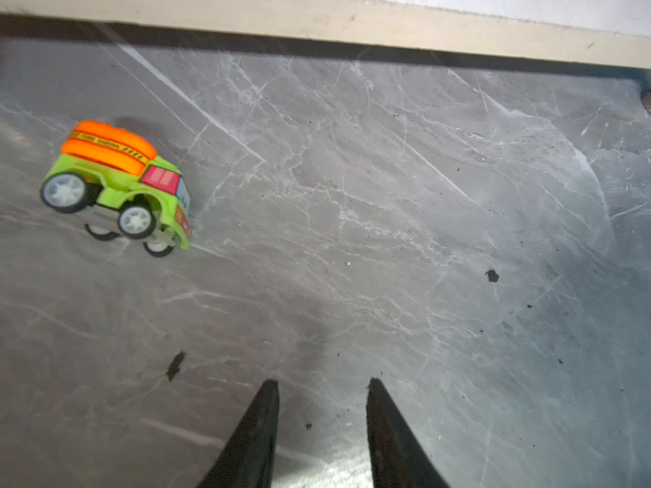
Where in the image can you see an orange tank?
(109,147)

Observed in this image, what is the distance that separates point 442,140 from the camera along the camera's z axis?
17.2 centimetres

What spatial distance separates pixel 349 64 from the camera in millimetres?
165

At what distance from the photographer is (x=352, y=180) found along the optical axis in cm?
15.0

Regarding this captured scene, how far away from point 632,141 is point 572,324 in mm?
166

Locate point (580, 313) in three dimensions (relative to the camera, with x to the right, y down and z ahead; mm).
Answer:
(157, 40, 171)

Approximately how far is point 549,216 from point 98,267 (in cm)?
25.2

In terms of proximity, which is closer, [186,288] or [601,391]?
[186,288]

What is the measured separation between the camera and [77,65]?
12.5cm

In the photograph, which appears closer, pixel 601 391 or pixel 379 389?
pixel 379 389

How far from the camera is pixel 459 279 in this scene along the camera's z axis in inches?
6.05

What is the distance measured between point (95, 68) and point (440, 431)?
231 mm

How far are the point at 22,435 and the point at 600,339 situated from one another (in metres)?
0.285

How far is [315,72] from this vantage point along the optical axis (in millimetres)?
158

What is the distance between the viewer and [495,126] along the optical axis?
186 mm

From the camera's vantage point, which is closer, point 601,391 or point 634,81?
point 601,391

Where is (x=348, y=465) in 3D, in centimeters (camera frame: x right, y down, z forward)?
(1.0, 9.0, 12.0)

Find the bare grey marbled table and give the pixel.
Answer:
[407,212]

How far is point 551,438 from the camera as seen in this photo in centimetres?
14.8
